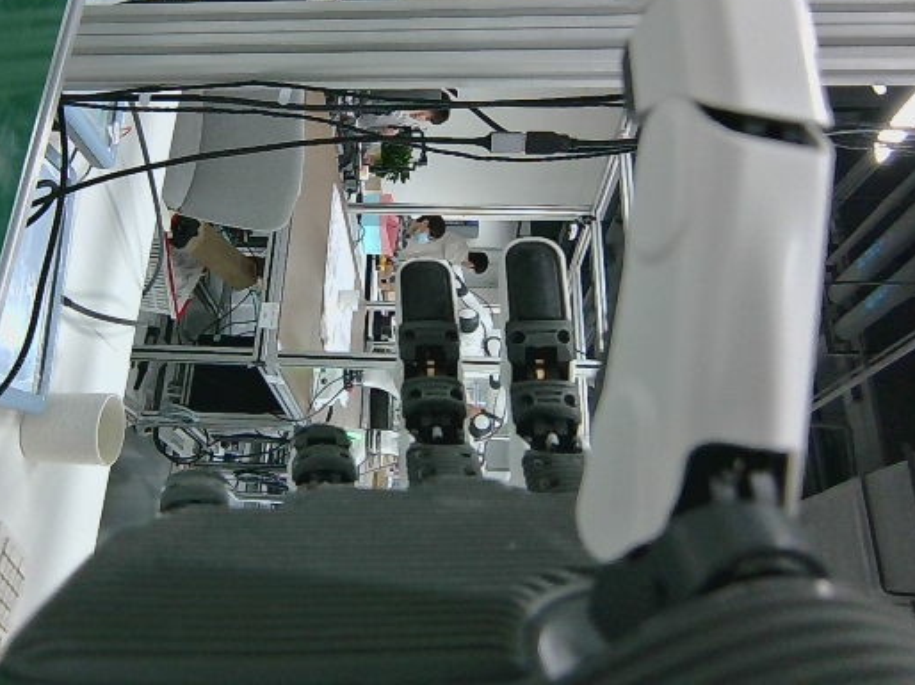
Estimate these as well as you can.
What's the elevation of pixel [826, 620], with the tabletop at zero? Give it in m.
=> 0.225 m
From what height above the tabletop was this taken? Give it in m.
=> 0.189 m
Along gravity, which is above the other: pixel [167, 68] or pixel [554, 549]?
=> pixel [554, 549]
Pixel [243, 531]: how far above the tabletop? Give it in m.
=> 0.167 m
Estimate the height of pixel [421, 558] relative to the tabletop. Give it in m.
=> 0.189 m
